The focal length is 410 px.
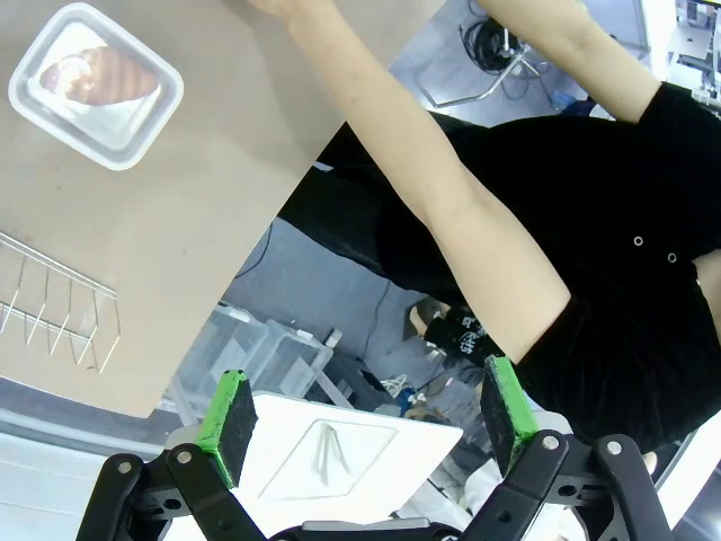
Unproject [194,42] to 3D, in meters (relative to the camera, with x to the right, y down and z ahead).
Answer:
(-0.209, -0.298, 0.424)

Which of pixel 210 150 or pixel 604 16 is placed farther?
pixel 604 16

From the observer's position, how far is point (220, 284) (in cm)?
61.5

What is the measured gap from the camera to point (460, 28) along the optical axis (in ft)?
5.775

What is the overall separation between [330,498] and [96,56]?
1270 millimetres

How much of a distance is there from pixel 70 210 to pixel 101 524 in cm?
49.1

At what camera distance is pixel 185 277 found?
57.2 cm

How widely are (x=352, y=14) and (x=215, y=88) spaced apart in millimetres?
240

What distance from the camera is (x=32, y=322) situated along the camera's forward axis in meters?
0.436

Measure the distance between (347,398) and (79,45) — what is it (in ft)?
6.729

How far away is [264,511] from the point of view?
981mm

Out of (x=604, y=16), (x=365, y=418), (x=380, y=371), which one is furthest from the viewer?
(x=380, y=371)

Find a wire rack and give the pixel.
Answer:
[56,306]

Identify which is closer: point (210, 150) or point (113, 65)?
point (113, 65)

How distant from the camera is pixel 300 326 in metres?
2.008

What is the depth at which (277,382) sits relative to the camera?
2033mm

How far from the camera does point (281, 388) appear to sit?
2057mm

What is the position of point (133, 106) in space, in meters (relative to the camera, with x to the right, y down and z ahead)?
(-0.278, -0.212, 0.417)
